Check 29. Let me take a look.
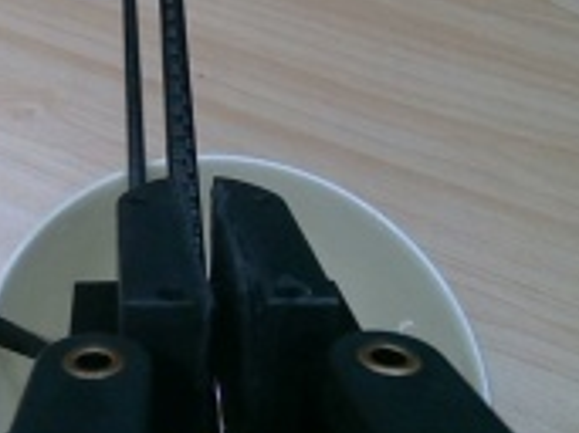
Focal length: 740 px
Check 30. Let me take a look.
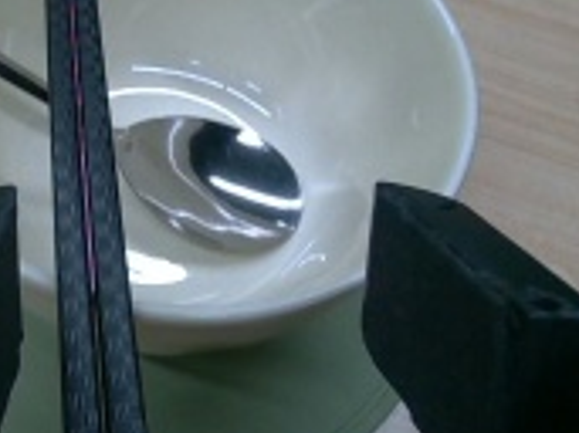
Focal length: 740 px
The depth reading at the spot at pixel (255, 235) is 7.3 inches.
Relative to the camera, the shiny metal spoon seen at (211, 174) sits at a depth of 7.2 inches.
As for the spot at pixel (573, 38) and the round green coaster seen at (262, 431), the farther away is the spot at pixel (573, 38).
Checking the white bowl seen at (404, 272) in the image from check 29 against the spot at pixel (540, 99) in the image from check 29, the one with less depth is the white bowl seen at (404, 272) in the image from check 29.
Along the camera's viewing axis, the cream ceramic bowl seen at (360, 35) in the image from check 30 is 7.4 inches out.
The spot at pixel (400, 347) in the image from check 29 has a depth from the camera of 3.0 inches.
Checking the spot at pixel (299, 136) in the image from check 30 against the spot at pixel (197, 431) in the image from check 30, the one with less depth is the spot at pixel (197, 431) in the image from check 30.
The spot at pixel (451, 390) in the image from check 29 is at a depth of 2.7 inches.
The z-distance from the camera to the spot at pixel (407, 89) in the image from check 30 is 7.0 inches.
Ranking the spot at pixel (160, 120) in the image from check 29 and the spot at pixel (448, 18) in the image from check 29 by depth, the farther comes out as the spot at pixel (448, 18) in the image from check 29.
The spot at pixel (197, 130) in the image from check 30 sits 7.3 inches from the camera.
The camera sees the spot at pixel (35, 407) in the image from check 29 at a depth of 2.4 inches.
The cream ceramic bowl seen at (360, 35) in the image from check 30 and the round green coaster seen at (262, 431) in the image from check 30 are 3.9 inches apart.
